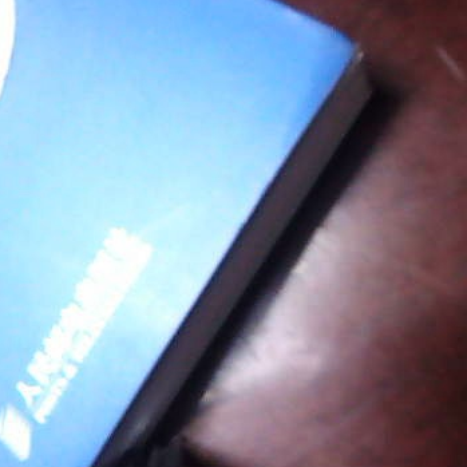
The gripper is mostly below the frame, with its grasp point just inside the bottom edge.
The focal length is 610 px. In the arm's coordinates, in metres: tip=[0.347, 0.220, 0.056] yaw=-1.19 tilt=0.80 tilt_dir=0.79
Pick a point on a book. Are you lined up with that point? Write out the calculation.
Book: at (48, 135)
Going straight down, the gripper lands at: (140, 465)
Error right in the picture ≈ -0.008 m
Error up in the picture ≈ 0.050 m
Picture right, in the arm's axes = (cos(yaw), sin(yaw)) = (cos(-1.19), sin(-1.19)) = (0.372, -0.928)
Picture up, in the arm's axes = (-sin(yaw), cos(yaw)) = (0.928, 0.372)
Move = error right × picture right + error up × picture up = -0.008 × (0.372, -0.928) + 0.050 × (0.928, 0.372) = (0.043, 0.026) m
Target = tip + move = (0.347, 0.220) + (0.043, 0.026) = (0.390, 0.246) m
Distance to move = √(0.043² + 0.026²) = 0.050 m
Lined up (within 0.02 m)? 0.050 ≥ 0.02, so no
